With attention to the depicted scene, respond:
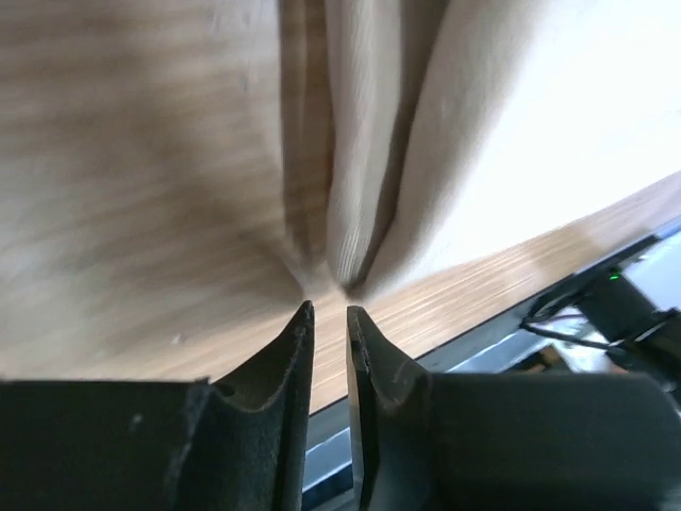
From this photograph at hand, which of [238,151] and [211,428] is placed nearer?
[211,428]

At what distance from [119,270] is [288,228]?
4.1 centimetres

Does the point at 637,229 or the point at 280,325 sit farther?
the point at 637,229

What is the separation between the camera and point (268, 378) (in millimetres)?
81

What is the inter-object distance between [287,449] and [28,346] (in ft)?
0.233

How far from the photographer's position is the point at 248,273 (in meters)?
0.118

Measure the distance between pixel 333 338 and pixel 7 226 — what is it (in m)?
0.145

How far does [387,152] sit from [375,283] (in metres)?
0.039

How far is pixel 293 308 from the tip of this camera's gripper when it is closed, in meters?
0.014

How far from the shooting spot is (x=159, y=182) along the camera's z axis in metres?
0.078

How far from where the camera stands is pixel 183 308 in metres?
0.115

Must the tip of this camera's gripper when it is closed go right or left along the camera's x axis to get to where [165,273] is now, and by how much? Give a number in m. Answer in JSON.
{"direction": "left", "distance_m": 0.039}

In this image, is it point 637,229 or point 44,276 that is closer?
point 44,276

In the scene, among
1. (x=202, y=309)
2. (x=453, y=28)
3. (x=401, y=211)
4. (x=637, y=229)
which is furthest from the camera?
(x=637, y=229)

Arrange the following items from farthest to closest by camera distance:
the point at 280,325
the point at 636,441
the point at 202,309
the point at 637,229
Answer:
1. the point at 637,229
2. the point at 280,325
3. the point at 202,309
4. the point at 636,441

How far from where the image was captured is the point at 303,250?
124 millimetres

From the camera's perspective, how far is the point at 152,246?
9.0cm

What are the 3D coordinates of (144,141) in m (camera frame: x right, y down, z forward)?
(-0.033, -0.020, 0.070)

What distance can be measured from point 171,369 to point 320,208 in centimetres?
7.8

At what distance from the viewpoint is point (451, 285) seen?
0.231 m

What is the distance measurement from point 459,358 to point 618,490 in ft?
1.397

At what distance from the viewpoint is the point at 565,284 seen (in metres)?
0.419

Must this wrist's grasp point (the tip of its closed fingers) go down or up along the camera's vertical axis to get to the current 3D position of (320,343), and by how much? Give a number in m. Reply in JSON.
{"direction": "down", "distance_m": 0.022}

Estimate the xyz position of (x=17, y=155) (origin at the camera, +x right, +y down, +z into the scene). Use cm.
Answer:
(-4.8, -1.5, 6.2)

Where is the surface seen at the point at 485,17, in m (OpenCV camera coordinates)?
(0.021, -0.035, 0.061)

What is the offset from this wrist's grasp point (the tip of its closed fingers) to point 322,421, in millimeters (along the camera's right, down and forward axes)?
(-12, 112, 184)

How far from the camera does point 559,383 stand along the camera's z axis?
0.112 feet
